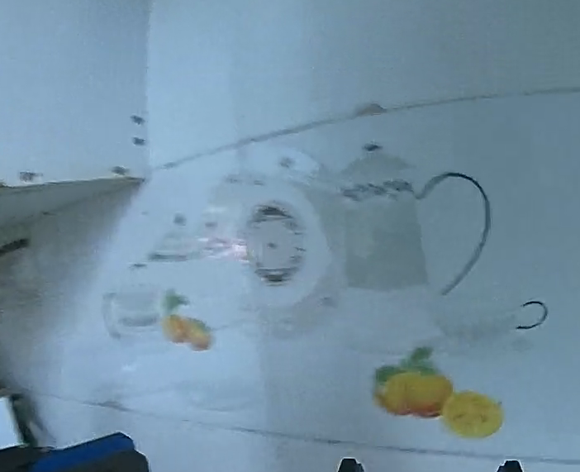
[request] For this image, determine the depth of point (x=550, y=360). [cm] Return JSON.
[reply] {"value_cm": 29}
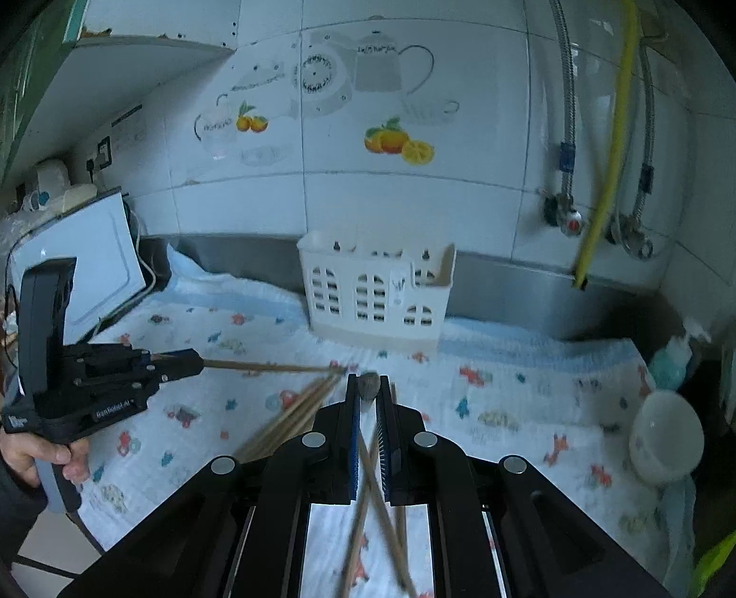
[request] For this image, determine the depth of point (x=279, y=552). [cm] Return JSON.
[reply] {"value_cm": 4}
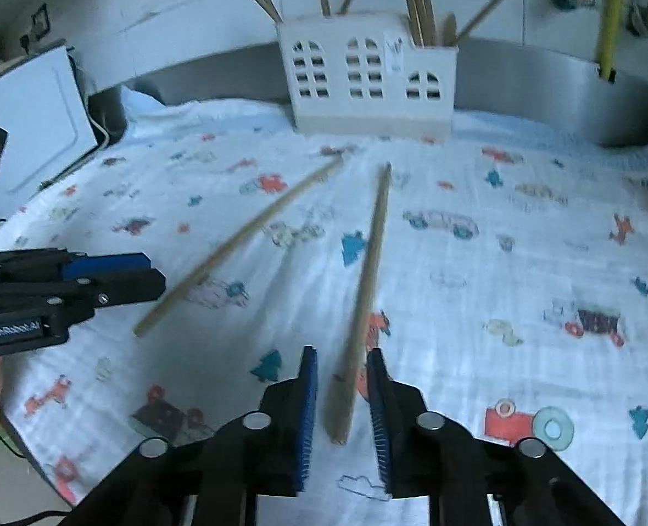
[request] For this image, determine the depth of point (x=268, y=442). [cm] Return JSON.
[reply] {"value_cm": 7}
